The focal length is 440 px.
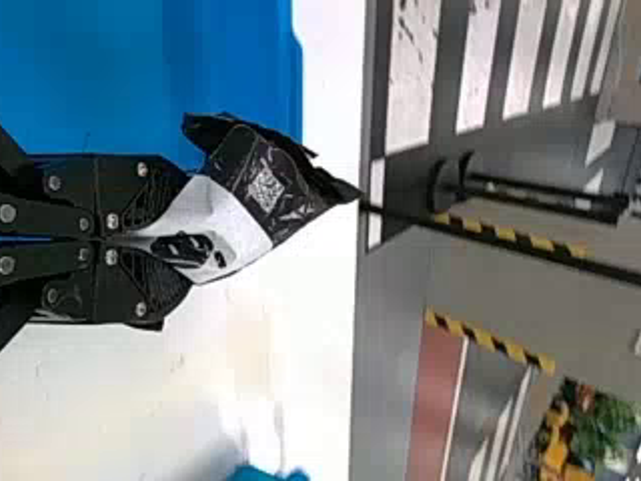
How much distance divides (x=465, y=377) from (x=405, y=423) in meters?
1.016

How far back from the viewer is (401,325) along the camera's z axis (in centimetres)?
259.5

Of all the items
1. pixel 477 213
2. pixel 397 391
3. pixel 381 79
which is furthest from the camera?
pixel 397 391

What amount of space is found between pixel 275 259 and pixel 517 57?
120.63 inches

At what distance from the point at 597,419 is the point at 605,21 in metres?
8.021

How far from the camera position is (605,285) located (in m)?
2.020

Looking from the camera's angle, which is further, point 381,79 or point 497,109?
point 497,109

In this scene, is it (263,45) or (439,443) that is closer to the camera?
(263,45)

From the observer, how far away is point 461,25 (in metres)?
2.173

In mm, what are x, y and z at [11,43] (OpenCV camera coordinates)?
(-176, -113, 248)

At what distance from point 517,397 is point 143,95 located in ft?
21.953

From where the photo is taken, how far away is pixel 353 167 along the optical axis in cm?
51.6

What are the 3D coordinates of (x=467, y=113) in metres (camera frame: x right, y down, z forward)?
(0.860, -0.744, 2.503)

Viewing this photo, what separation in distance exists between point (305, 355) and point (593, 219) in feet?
6.365

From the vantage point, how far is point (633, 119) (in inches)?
232.55

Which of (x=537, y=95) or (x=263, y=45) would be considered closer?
(x=263, y=45)

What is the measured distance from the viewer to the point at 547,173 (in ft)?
13.995

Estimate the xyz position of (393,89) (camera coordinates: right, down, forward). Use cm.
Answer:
(31.7, -65.6, 186.6)

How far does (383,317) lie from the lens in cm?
239.2

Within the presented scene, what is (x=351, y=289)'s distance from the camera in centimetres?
58.7

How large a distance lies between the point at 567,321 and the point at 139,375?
7.651 ft

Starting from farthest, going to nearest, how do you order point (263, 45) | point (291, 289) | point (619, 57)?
point (619, 57) > point (291, 289) > point (263, 45)

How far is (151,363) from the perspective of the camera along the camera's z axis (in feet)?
1.219
